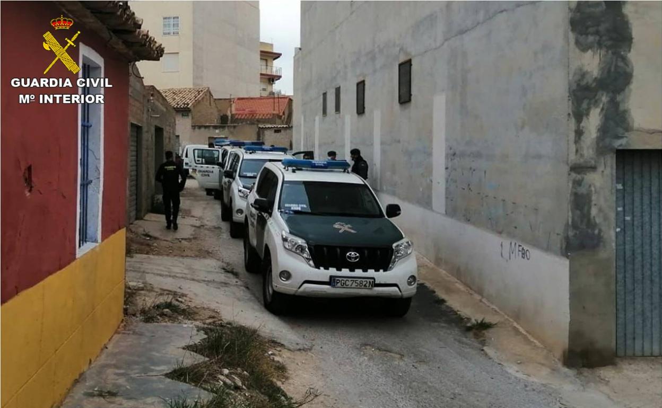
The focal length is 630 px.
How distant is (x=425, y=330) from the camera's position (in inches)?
325

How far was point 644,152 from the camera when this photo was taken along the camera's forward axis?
7.10 metres

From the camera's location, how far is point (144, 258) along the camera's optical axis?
10672mm

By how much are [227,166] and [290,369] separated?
11782 mm

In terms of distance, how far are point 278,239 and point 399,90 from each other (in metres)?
6.65

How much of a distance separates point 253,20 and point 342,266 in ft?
178

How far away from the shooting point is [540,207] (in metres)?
7.48

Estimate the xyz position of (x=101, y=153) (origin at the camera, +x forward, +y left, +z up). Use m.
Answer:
(5.90, 2.14, 0.47)

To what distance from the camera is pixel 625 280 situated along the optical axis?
279 inches

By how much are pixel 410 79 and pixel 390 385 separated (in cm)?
799

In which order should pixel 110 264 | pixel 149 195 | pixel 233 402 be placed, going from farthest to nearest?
1. pixel 149 195
2. pixel 110 264
3. pixel 233 402

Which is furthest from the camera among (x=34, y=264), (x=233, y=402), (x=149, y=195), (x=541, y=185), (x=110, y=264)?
(x=149, y=195)

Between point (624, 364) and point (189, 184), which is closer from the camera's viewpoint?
point (624, 364)

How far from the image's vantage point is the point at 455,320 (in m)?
8.70

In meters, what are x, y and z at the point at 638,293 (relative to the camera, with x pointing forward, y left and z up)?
(7.13, -3.46, -1.01)

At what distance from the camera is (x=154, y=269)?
9.87 m

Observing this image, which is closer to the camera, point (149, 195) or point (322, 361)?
point (322, 361)

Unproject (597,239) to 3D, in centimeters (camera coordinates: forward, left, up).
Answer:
(689, -290, -38)

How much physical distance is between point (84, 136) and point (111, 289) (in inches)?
60.7

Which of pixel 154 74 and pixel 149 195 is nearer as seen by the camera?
pixel 149 195

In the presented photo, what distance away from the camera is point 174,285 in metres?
8.94

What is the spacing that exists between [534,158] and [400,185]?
6.18m

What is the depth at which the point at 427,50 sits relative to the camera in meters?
11.9
